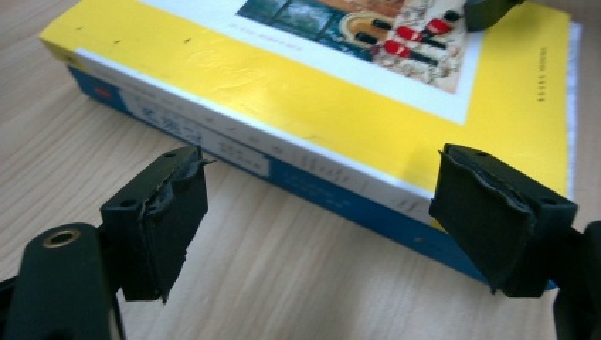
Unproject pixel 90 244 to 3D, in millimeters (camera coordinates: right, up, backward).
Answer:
(-42, -15, -61)

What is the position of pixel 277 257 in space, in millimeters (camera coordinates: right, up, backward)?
(-10, -38, -136)

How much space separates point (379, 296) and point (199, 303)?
2.95 inches

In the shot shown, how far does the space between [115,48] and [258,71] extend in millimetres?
67

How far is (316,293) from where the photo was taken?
0.130m

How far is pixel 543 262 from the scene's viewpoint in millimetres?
66

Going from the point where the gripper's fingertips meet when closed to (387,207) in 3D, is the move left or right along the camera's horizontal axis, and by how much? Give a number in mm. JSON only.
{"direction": "right", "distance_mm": 25}

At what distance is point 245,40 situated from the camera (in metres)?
0.144

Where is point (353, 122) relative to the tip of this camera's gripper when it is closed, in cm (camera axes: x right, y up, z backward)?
(1.1, 2.1, -1.2)

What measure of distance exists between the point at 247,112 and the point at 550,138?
4.88 inches

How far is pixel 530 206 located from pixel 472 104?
0.259ft

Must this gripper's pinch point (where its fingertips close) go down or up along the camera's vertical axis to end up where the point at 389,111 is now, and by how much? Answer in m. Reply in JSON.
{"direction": "up", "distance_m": 0.026}

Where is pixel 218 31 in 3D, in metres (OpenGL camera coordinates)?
(-0.039, 0.066, -0.146)

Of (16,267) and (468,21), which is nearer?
(16,267)

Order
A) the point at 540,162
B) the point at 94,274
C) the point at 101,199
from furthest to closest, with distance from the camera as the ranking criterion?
the point at 101,199, the point at 540,162, the point at 94,274

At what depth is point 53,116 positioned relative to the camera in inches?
6.57

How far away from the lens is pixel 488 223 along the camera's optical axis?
75 mm

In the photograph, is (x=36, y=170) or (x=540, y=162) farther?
(x=36, y=170)

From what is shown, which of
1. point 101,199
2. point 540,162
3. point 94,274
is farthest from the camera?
point 101,199

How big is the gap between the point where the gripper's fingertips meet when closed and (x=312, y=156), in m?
0.011

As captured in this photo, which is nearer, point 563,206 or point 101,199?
point 563,206

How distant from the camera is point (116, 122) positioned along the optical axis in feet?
0.550

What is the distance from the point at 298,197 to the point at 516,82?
11.4cm

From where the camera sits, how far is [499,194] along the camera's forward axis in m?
0.071

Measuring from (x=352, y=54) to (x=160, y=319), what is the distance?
140 mm

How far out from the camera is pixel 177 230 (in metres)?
0.081

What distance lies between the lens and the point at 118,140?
162mm
